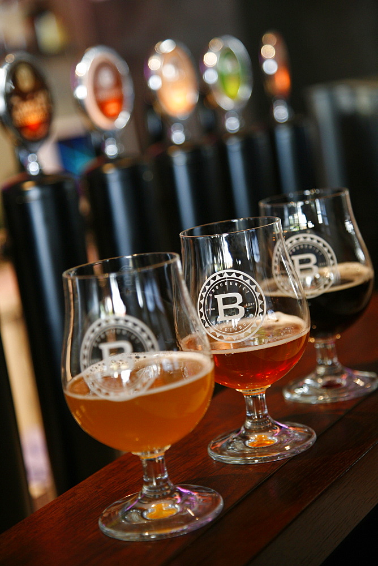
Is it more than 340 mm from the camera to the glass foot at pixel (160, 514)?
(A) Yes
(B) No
(A) Yes
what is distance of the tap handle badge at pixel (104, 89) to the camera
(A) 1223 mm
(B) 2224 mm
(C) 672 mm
(A) 1223 mm
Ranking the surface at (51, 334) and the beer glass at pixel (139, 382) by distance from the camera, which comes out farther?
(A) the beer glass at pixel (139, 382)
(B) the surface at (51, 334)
(B) the surface at (51, 334)
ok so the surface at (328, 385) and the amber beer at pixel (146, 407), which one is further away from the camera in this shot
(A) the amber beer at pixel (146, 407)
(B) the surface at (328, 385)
(B) the surface at (328, 385)
